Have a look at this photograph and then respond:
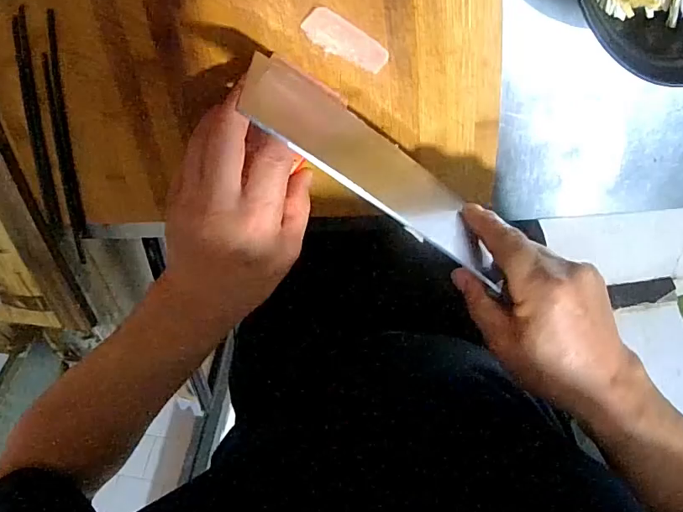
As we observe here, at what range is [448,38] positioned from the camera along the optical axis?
0.33m

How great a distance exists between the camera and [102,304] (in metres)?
0.60

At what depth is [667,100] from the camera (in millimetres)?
378

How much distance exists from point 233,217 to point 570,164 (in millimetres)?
305

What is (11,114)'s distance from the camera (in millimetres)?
383

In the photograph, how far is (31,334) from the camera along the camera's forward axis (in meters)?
0.62

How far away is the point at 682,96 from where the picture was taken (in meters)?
0.37

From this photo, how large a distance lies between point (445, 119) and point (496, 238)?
111mm

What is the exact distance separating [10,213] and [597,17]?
543 mm

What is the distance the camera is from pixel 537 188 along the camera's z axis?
447 mm

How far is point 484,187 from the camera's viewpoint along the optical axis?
0.41 meters

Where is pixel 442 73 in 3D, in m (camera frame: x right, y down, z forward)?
(0.076, -0.130, 0.353)

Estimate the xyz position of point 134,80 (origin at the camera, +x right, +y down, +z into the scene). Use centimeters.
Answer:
(-16.1, -13.7, 36.6)

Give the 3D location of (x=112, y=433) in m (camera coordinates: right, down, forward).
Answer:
(-0.167, 0.140, 0.349)

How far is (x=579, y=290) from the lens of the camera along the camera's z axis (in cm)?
29.2

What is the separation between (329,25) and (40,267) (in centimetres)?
41.2
